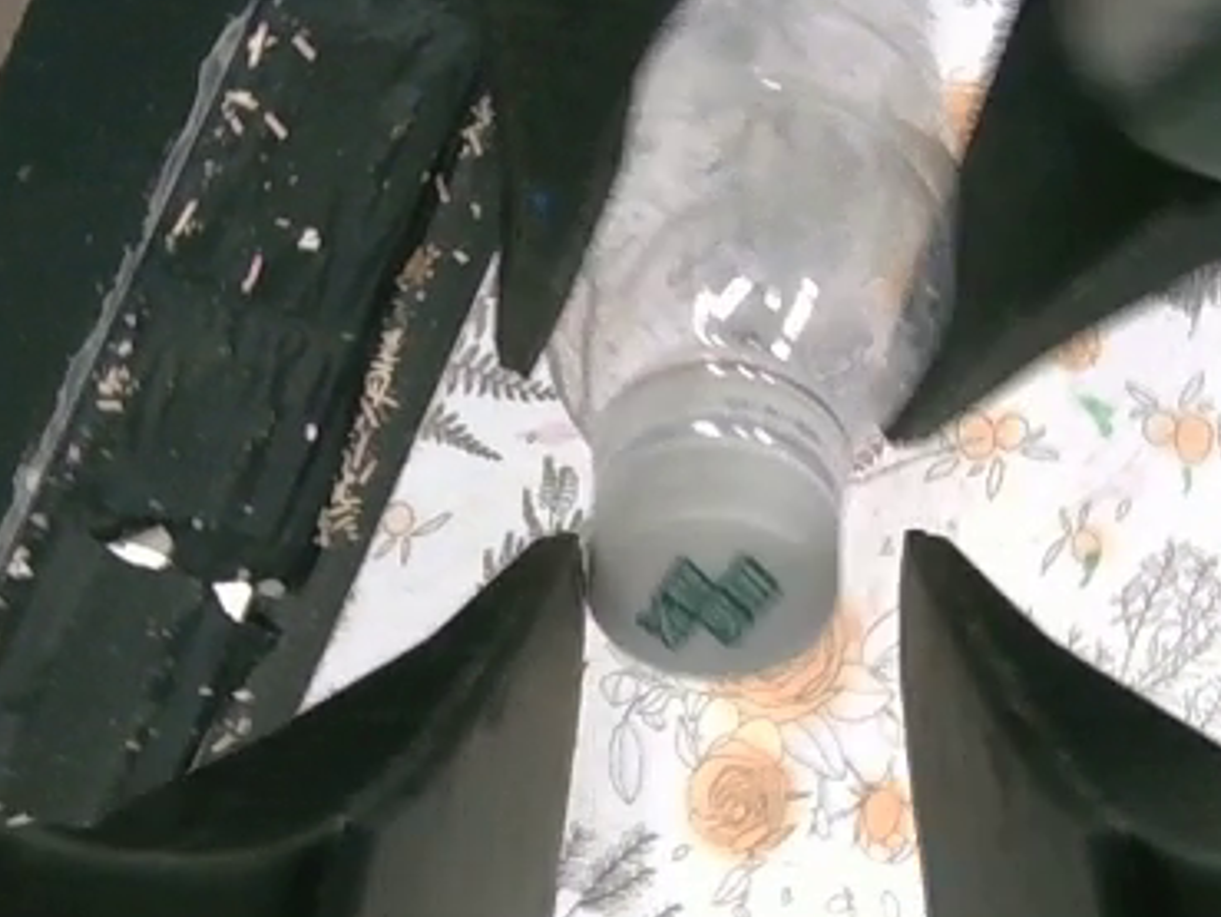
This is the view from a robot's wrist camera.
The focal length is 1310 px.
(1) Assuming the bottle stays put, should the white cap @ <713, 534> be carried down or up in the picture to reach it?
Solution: Up.
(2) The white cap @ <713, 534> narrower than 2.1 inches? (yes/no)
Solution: Yes.
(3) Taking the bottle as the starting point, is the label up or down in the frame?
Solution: Down.
